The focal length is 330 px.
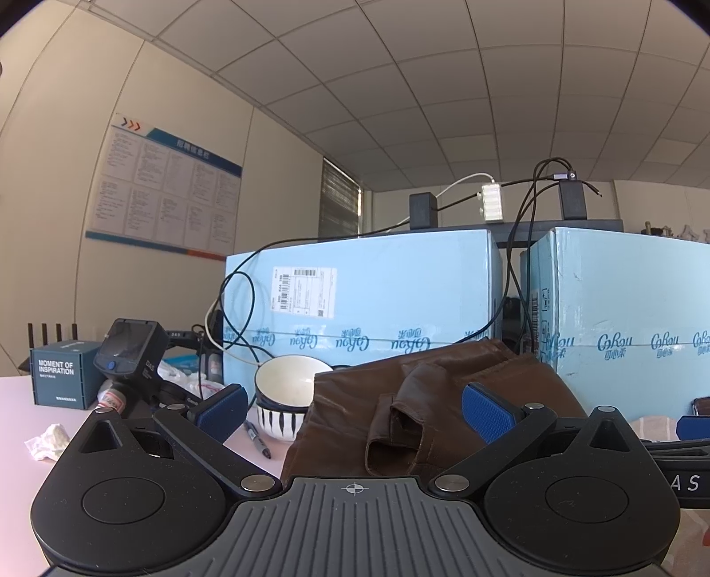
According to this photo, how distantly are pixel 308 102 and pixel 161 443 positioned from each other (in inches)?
113.92

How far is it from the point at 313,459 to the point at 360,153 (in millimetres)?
3565

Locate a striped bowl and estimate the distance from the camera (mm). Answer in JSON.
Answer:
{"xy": [289, 391], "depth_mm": 409}

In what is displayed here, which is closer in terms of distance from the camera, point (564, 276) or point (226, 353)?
point (564, 276)

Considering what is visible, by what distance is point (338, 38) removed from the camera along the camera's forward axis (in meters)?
1.61

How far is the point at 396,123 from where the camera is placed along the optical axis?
2.67m

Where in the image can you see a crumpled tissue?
(47, 442)

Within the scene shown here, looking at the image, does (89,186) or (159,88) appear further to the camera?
(159,88)

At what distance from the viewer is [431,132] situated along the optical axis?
2.78 meters

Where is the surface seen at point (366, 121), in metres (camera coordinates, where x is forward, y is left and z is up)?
(2.669, -0.089, 1.660)

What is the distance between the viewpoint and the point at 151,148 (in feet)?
5.20

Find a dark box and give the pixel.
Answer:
[62, 377]

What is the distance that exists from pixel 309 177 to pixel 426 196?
294.5 centimetres

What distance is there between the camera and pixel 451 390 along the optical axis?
28.3cm

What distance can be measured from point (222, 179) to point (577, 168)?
3.67 m

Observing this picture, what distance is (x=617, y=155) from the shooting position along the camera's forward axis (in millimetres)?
2419

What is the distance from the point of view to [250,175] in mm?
2415

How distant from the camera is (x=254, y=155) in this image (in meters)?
2.42

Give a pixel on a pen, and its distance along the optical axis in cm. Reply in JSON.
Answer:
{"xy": [258, 441], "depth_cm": 36.8}

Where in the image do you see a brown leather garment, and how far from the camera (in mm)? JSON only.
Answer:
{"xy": [422, 400], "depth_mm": 241}

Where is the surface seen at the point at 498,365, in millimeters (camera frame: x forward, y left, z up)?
(321, -149, -62)

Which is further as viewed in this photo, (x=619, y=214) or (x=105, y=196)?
(x=619, y=214)
